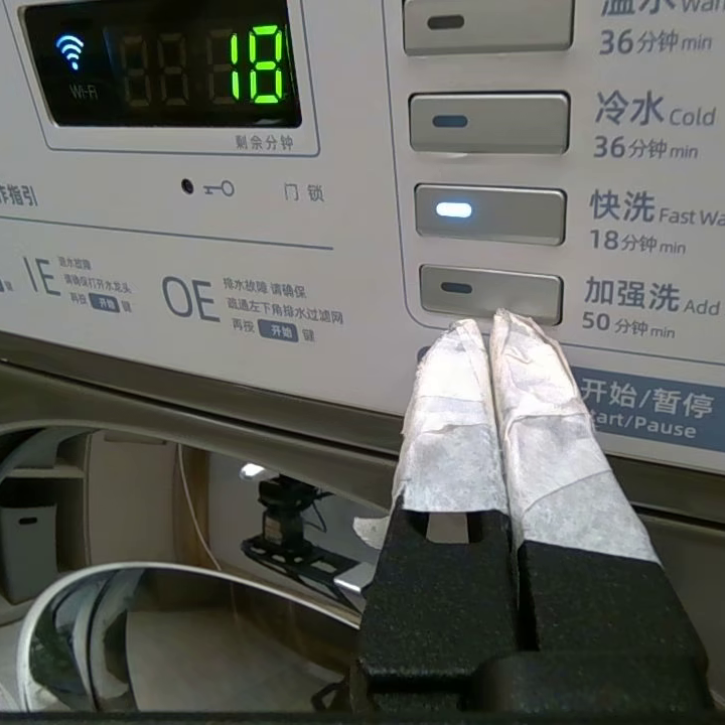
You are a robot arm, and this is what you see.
If a cover slid in from the right edge of the image, would the grey button at (459, 122) be hidden after or before the display at (142, 61)?
A. before
B. after
A.

Going by the picture, should the display at (142, 61) be shifted left or right to make it less off-centre?
A. right
B. left
A.

